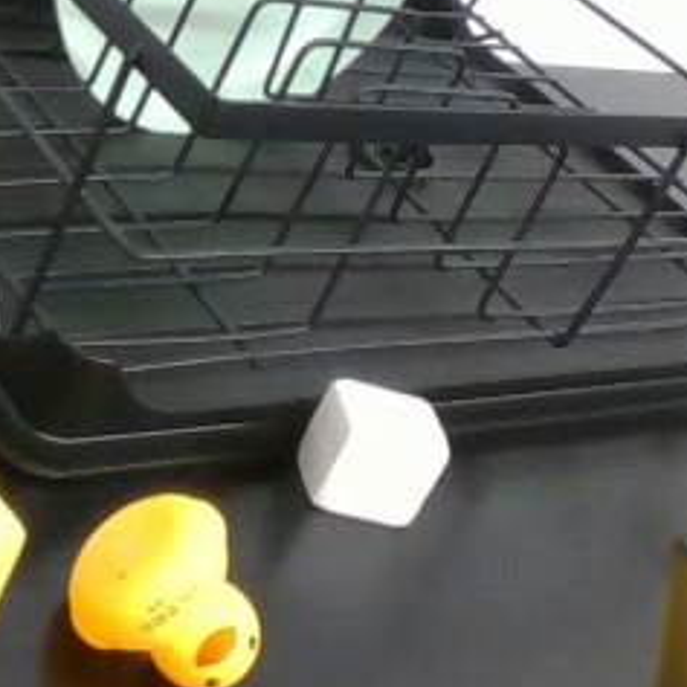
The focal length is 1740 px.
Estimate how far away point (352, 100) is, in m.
0.827
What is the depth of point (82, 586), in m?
0.461
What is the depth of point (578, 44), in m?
1.062
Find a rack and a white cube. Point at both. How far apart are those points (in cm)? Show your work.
Rack: pixel (479, 273), depth ≈ 72.7 cm
White cube: pixel (375, 447), depth ≈ 54.7 cm
Offset across the image ≈ 8.5 cm
Depth offset = 72.7 - 54.7 = 18.0 cm
Distance = √(offset across the image² + depth offset²) = √(8.5² + 18.0²) = 19.9 cm
